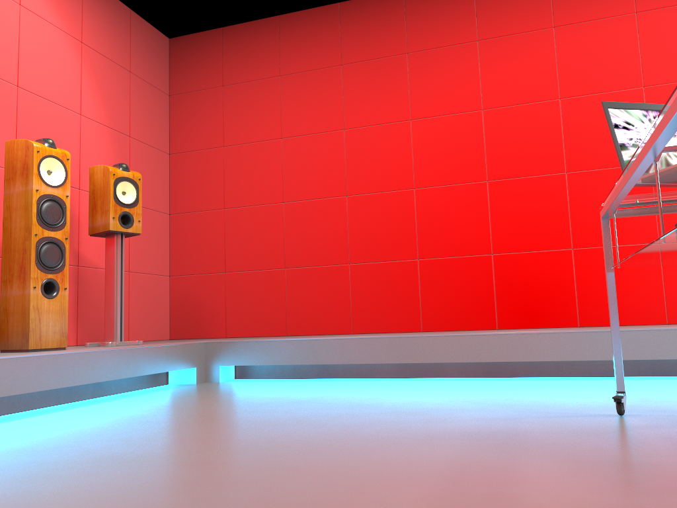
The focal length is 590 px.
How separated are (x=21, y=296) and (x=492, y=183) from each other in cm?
288

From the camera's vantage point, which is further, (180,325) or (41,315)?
(180,325)

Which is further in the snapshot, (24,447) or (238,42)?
(238,42)

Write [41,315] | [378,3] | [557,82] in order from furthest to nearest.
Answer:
1. [378,3]
2. [557,82]
3. [41,315]

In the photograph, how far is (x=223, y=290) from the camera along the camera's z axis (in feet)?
14.8

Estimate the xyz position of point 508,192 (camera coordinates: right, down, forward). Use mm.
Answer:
(1138, -409, 3920)

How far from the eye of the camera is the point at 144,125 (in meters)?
4.50

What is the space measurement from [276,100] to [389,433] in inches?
132

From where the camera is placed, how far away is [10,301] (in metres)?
2.79

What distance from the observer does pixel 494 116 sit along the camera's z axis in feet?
13.1

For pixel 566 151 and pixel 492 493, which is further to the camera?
pixel 566 151

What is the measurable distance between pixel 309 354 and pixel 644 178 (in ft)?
7.28

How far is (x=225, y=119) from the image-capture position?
466cm

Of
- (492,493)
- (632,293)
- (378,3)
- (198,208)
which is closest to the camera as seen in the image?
(492,493)

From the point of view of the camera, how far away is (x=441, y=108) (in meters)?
4.12

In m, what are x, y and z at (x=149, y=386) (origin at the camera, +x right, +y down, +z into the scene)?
(-1.09, 0.77, 3.39)

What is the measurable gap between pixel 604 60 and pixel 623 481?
3373mm

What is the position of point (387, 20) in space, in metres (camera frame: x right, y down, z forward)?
(0.36, -1.72, 4.32)

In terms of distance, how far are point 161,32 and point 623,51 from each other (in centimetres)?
350

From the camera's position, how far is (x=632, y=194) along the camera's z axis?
177 centimetres

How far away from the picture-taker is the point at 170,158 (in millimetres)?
4789

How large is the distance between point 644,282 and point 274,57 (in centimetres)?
309

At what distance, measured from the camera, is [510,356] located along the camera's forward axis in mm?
3056
